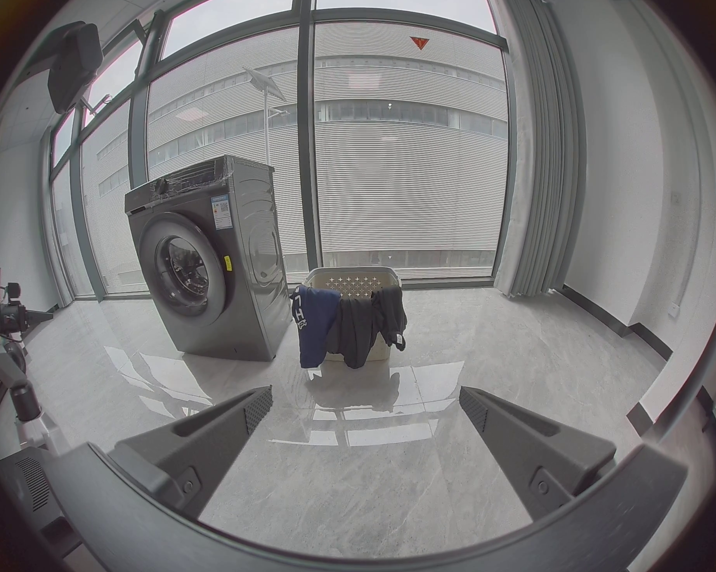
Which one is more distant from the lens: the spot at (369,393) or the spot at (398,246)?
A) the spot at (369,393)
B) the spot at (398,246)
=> B) the spot at (398,246)
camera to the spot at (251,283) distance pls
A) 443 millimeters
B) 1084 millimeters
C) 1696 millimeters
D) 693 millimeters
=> D) 693 millimeters
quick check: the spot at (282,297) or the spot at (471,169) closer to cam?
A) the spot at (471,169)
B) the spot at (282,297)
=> B) the spot at (282,297)
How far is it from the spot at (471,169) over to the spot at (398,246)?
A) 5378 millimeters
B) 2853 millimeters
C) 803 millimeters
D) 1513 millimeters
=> C) 803 millimeters
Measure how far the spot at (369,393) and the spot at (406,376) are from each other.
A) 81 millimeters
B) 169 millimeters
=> B) 169 millimeters
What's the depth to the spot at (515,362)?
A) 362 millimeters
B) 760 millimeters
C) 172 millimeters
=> B) 760 millimeters
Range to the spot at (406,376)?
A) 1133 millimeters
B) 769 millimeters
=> B) 769 millimeters
